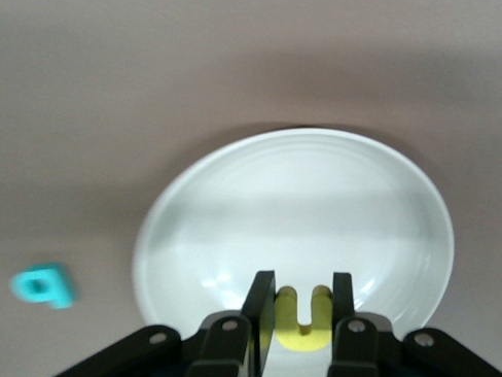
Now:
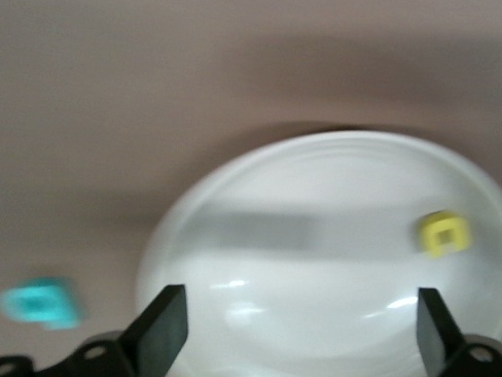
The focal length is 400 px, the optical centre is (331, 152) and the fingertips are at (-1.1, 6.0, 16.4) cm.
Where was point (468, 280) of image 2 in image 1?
[409, 265]
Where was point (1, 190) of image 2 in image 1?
[6, 186]
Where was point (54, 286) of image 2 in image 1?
[54, 270]
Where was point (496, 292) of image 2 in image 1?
[432, 274]
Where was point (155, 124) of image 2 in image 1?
[142, 126]
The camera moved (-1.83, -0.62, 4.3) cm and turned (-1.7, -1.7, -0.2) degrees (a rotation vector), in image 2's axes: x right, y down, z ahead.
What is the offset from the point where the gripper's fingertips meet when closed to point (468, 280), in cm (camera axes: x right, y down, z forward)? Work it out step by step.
Same point in image 1: (409, 265)
Lens distortion: small
With the camera's turn undone = (409, 265) rotated by (1.7, 1.7, 0.2) degrees = (420, 253)
Shift in x = 420 - 468 = -48 px
Pixels from centre = 420 - 331 = 89 px
Depth = (focal length * move right - pixels from centre * move ahead) / shift = (400 * (-1.83) - 89 * 4.3) / (-48) = (-732 - 382.7) / (-48) = -1114.7 / (-48) = 23.2 cm
Right of the camera = (x - centre x) * depth / focal length = (468 - 331) * 23.2 / 400 = 7.9 cm
Down from the camera = (y - centre y) * depth / focal length = (280 - 152) * 23.2 / 400 = 7.4 cm
From the fingertips = (right, down, depth) - fingertips = (7.9, 7.4, 23.2) - (-1.1, 6.0, 16.4) = (9.0, 1.4, 6.8) cm
Would closing now pinch that exact spot? no
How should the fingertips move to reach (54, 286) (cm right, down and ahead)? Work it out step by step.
Same point in image 1: (54, 270)
Lens distortion: small
With the camera's turn undone = (54, 270) rotated by (1.7, 1.7, 0.2) degrees = (73, 254)
Shift in y = 254 - 286 = -32 px
Pixels from centre = 254 - 152 = 102 px
Depth = (focal length * move down - pixels from centre * move ahead) / shift = (400 * (-0.62) - 102 * 4.3) / (-32) = (-248 - 438.6) / (-32) = -686.6 / (-32) = 21.5 cm
Right of the camera ≈ -15.1 cm
Down from the camera ≈ 7.3 cm
From the fingertips = (right, down, depth) - fingertips = (-15.1, 7.3, 21.5) - (-1.1, 6.0, 16.4) = (-14.0, 1.3, 5.1) cm
Would closing now pinch that exact spot? no
